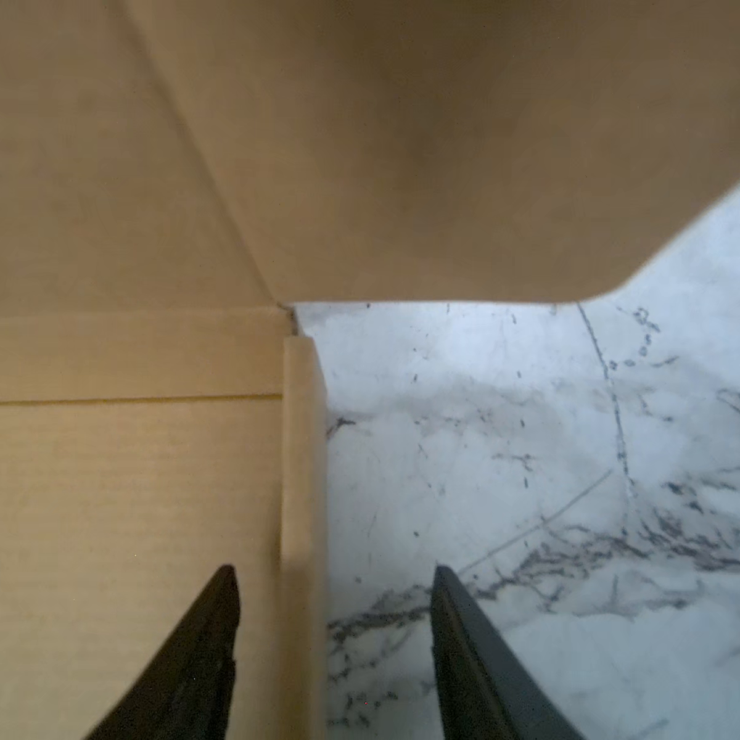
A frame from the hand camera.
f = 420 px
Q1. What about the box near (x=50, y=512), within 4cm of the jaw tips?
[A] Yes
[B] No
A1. [B]

